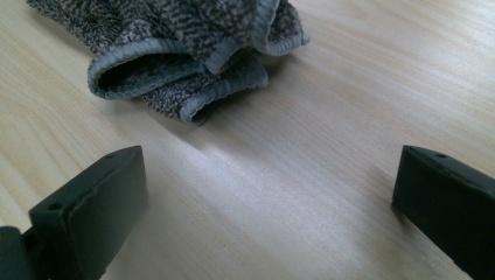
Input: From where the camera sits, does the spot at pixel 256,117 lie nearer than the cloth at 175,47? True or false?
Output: False.
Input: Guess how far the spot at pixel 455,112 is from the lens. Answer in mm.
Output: 115 mm.
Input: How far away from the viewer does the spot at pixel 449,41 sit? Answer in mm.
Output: 135 mm.
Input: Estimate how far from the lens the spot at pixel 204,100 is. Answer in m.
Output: 0.095 m.
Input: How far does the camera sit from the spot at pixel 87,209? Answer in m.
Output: 0.055 m.
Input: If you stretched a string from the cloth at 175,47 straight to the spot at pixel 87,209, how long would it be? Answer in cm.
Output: 6.2 cm.
